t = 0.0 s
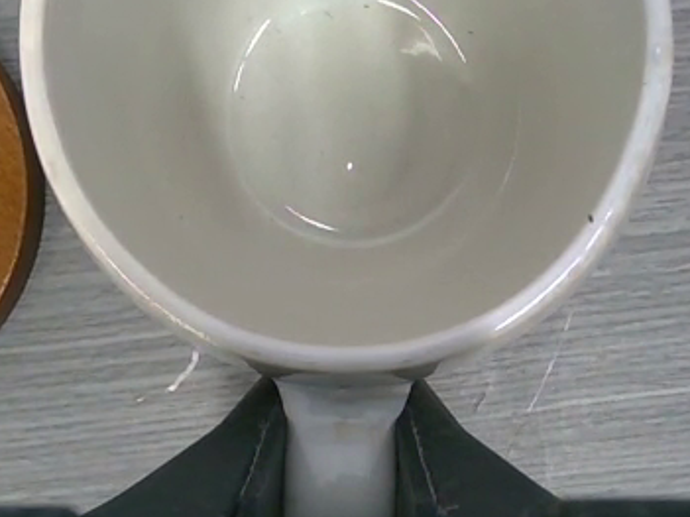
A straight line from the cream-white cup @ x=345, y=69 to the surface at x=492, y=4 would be 3.7 centimetres long.
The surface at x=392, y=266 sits 14.6 centimetres from the camera.
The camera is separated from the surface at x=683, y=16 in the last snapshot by 19.6 centimetres.
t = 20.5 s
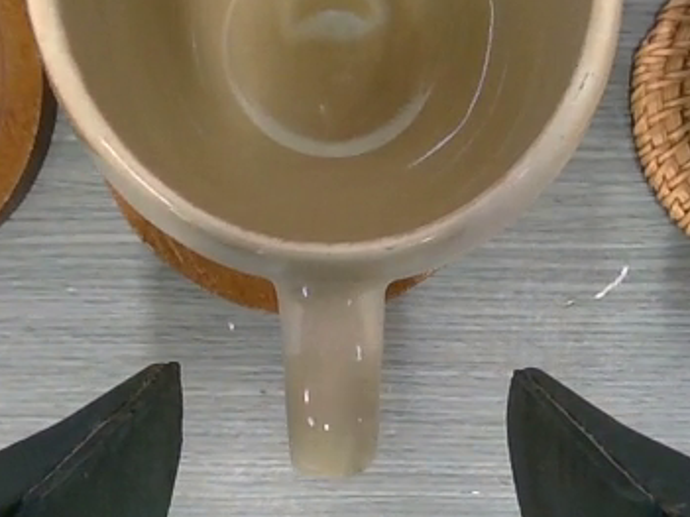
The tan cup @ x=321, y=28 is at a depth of 19.7 centimetres.
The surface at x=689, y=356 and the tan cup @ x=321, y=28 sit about 13.6 centimetres from each other.
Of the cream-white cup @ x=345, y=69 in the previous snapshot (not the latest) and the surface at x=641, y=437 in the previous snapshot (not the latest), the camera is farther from the surface at x=641, y=437 in the previous snapshot (not the latest).
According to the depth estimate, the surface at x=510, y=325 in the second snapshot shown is 21.6 centimetres from the camera.
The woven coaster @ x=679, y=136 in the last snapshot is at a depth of 20.3 centimetres.
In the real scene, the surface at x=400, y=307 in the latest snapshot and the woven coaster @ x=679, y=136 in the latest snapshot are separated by 8.7 centimetres, point to point.
